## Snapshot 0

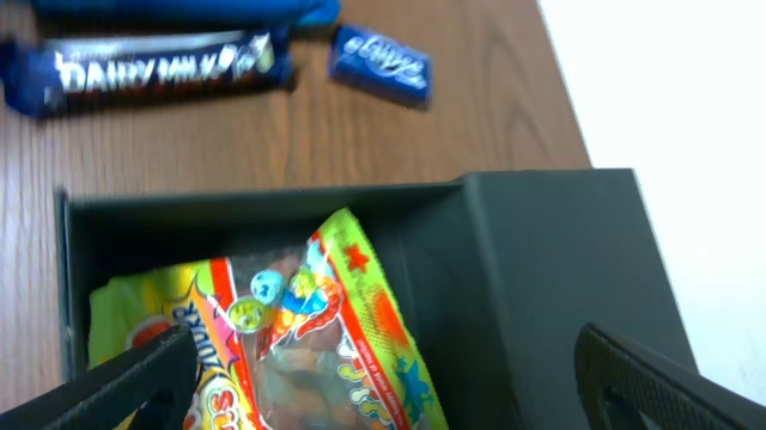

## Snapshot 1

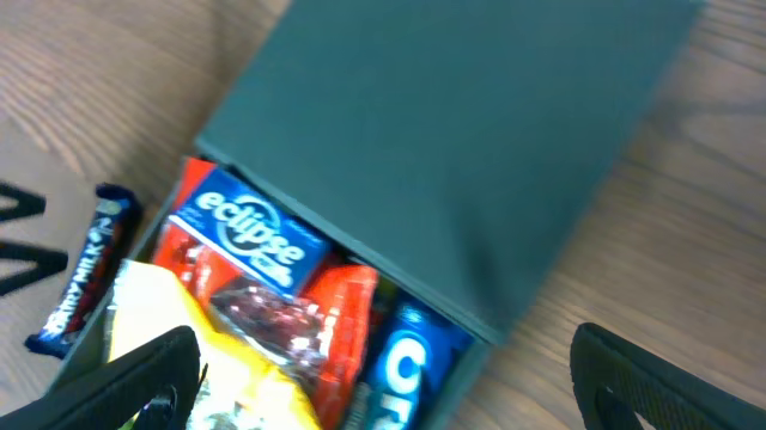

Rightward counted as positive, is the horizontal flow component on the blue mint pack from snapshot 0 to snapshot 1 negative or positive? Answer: negative
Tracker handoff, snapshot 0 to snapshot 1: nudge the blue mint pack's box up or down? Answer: down
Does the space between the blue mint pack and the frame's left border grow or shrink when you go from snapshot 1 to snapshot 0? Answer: grow
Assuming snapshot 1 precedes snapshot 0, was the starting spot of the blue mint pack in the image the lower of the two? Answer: yes
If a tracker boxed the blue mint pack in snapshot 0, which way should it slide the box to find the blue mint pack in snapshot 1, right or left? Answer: left
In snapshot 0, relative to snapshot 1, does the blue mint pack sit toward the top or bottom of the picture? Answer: top
